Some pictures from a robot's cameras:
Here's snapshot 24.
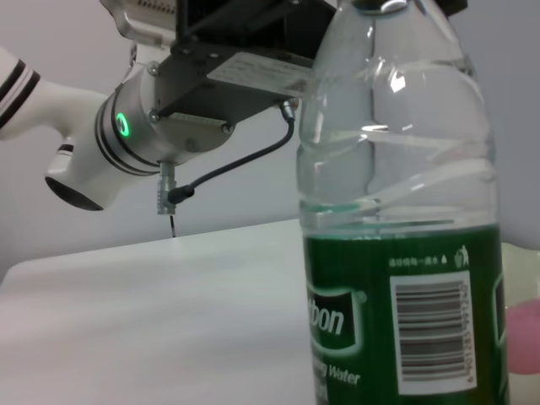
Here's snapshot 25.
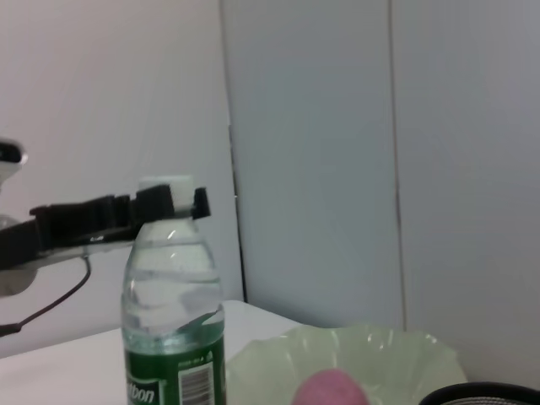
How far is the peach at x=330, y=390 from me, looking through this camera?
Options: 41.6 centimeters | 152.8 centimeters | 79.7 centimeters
41.6 centimeters
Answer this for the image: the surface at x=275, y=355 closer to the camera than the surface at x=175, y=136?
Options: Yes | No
Yes
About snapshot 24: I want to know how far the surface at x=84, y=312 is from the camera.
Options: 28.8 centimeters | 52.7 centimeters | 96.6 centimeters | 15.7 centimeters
52.7 centimeters
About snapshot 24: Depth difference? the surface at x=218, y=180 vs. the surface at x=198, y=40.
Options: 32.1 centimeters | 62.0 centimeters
62.0 centimeters
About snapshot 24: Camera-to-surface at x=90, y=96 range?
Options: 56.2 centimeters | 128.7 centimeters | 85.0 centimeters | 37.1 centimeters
37.1 centimeters
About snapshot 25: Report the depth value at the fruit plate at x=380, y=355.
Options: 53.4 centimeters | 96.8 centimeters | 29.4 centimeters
53.4 centimeters
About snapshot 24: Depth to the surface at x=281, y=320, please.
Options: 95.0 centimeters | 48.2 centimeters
48.2 centimeters
